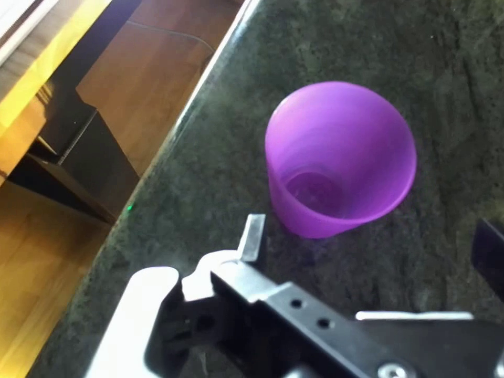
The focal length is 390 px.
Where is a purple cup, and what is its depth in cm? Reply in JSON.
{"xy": [341, 156], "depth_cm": 25.3}
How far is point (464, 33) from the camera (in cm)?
33.8
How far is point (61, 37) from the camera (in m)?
0.416
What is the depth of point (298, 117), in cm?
21.2
